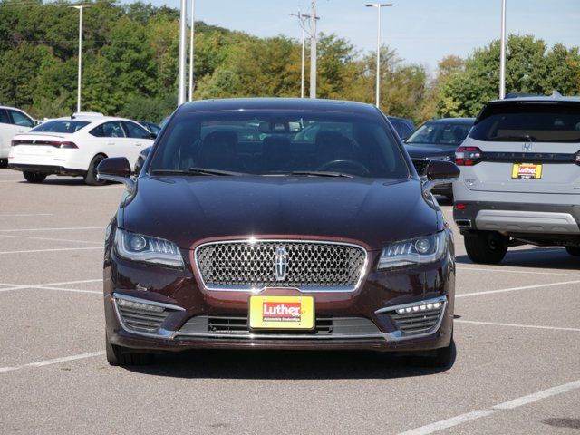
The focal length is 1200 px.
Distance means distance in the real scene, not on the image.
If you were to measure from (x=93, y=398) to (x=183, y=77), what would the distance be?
106 ft

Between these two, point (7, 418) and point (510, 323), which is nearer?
point (7, 418)

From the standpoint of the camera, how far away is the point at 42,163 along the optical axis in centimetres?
2705

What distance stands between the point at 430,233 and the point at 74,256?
292 inches

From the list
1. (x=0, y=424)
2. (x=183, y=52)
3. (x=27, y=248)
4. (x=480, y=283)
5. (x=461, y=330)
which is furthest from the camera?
(x=183, y=52)

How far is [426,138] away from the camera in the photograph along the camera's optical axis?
24.7 m

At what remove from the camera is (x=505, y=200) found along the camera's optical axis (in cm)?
1236

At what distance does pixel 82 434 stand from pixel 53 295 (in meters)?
4.80

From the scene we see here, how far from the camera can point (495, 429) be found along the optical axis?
5426mm

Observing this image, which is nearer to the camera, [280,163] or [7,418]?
[7,418]

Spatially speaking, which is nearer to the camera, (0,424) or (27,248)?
(0,424)

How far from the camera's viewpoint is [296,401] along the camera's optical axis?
5969 mm

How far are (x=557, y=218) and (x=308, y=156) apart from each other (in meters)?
5.13

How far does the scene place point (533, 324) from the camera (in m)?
8.81

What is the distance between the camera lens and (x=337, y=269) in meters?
6.27

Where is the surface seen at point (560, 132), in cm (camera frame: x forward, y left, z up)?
(1225, -277, 87)

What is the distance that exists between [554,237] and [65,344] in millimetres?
6356

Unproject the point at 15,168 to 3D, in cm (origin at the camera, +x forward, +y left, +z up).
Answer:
(2716, 623, 112)

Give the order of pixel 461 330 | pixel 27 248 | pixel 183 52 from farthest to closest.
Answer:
pixel 183 52
pixel 27 248
pixel 461 330

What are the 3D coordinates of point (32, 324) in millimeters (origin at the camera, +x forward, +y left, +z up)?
(8352, 1801, -750)

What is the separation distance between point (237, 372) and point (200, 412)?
109 cm

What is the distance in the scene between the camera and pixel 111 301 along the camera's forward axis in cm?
650

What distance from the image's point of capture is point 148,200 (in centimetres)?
679
